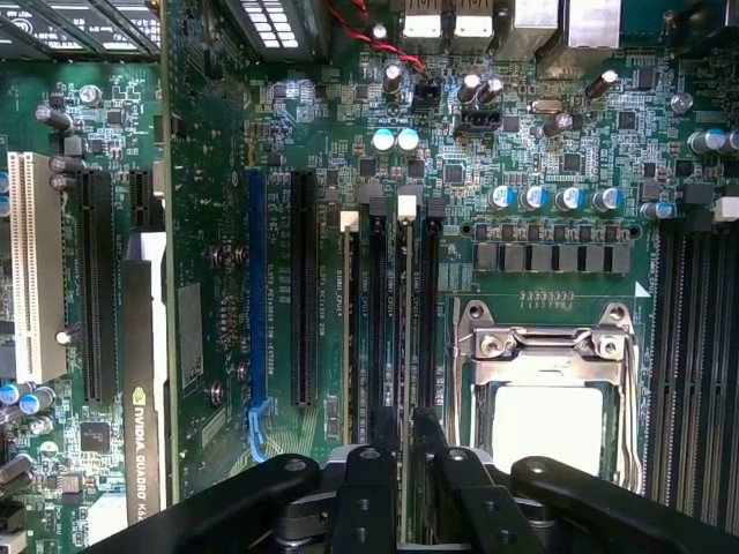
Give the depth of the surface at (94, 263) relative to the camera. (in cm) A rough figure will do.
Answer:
about 17 cm
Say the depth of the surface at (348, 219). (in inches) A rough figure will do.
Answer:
about 6 in
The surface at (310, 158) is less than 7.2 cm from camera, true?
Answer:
no
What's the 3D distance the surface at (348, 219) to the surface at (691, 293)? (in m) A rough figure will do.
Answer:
about 0.14 m
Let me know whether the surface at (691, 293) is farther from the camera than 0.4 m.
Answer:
no
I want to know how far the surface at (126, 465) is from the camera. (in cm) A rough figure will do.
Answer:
about 11 cm
